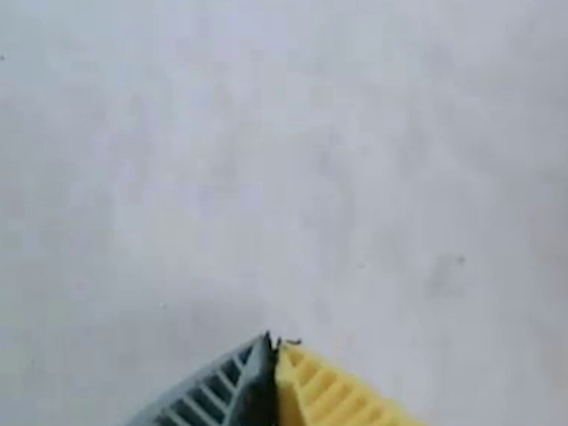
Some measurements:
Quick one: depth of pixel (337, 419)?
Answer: 107 millimetres.
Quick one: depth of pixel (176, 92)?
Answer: 182 millimetres.
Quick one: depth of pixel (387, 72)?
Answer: 176 millimetres.
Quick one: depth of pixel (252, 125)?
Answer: 176 millimetres.
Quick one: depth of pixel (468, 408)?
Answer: 144 millimetres.
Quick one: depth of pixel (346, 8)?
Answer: 185 millimetres.
